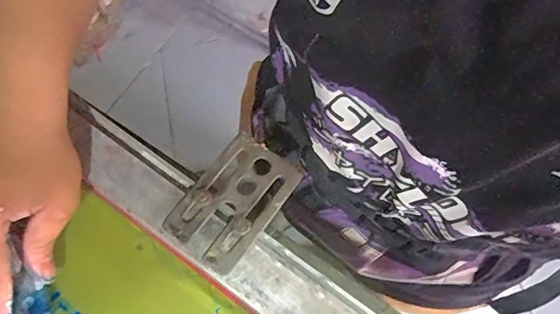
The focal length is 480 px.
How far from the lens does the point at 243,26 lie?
4.794 ft

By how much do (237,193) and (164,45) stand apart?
1.227 m

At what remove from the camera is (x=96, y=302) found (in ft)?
0.990

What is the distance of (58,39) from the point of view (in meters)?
0.281

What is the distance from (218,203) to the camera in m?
0.297

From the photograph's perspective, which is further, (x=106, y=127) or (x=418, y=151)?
(x=106, y=127)

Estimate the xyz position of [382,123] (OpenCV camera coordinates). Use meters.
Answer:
(0.054, -0.018, 0.250)

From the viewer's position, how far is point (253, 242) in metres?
0.290

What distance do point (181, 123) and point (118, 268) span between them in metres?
1.089

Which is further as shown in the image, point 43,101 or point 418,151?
point 43,101

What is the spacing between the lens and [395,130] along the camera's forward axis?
0.245 metres

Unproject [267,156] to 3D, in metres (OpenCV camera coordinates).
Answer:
(-0.008, 0.000, 0.309)

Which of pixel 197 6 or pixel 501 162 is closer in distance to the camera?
pixel 501 162

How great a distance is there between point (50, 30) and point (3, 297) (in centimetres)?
15.3

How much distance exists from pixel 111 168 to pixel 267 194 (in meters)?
0.101

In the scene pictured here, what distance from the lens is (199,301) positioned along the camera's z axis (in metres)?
0.301

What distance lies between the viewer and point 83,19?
0.973 feet

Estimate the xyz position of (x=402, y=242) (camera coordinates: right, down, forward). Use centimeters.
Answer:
(8.3, 5.8, 32.4)

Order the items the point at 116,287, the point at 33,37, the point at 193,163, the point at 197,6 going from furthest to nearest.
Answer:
the point at 197,6 → the point at 193,163 → the point at 116,287 → the point at 33,37

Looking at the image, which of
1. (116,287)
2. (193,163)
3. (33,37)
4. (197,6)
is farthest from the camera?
(197,6)

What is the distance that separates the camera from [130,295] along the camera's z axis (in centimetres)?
30.3

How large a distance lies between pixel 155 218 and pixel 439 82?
185 mm

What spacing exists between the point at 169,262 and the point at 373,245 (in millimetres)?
145
